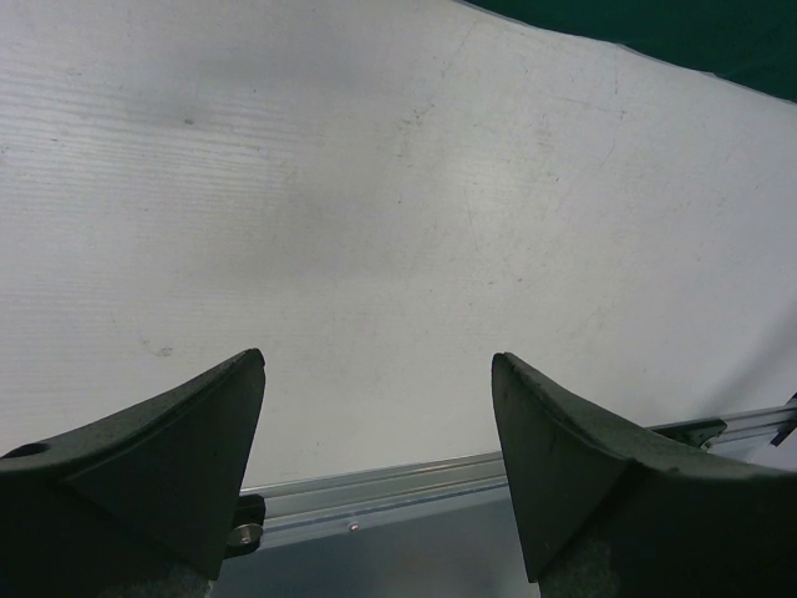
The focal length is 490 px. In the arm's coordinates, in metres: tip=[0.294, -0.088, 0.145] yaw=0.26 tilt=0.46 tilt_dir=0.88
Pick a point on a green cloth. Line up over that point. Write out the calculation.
Green cloth: at (740, 40)
Going straight down, the gripper lands at: (294, 197)
Error right in the image ≈ 0.235 m
Error up in the image ≈ 0.065 m
Image right, in the arm's axes = (cos(yaw), sin(yaw)) = (cos(0.26), sin(0.26)) = (0.966, 0.257)
Image up, in the arm's axes = (-sin(yaw), cos(yaw)) = (-0.257, 0.966)
Move = error right × image right + error up × image up = 0.235 × (0.966, 0.257) + 0.065 × (-0.257, 0.966) = (0.210, 0.123) m
New position = tip + move = (0.294, -0.088) + (0.210, 0.123) = (0.504, 0.035) m
Length of the move = √(0.210² + 0.123²) = 0.243 m
Already lined up (within 0.02 m)? 0.243 ≥ 0.02, so no
